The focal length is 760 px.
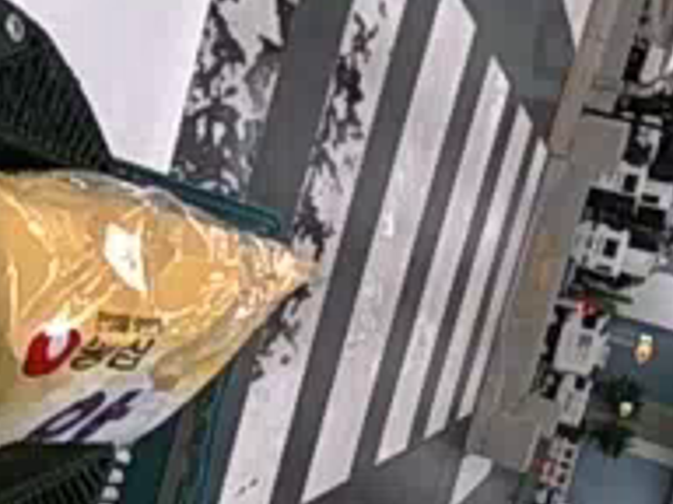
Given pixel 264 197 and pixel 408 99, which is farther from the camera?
pixel 408 99

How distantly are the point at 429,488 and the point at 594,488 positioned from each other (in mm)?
9671

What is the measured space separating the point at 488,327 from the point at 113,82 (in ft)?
18.533

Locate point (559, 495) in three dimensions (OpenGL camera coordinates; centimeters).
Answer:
(409.3, -448.4, -1349.3)

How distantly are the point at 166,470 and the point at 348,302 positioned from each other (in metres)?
2.665

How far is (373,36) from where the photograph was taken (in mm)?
2616

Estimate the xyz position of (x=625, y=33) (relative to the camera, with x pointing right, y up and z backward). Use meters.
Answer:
(2.760, 2.081, -7.310)

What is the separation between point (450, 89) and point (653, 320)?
462.35 inches

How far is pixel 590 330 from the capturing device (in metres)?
8.784

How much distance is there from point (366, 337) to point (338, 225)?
0.775 meters

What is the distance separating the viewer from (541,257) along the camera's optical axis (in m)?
6.913

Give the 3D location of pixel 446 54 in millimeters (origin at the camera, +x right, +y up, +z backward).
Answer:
(475, 842, -3312)

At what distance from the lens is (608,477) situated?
541.01 inches

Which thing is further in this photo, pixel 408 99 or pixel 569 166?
pixel 569 166

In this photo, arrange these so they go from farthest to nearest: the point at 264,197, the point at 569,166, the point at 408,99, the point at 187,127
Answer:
the point at 569,166, the point at 408,99, the point at 264,197, the point at 187,127

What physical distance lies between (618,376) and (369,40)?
12700mm

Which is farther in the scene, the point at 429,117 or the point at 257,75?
the point at 429,117

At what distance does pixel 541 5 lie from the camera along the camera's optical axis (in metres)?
4.650

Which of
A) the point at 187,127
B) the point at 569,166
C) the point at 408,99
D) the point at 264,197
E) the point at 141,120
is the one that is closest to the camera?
the point at 141,120

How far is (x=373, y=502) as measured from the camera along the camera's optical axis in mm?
4204

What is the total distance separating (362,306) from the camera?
10.506ft

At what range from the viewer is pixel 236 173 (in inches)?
80.65

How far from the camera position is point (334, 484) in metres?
3.471
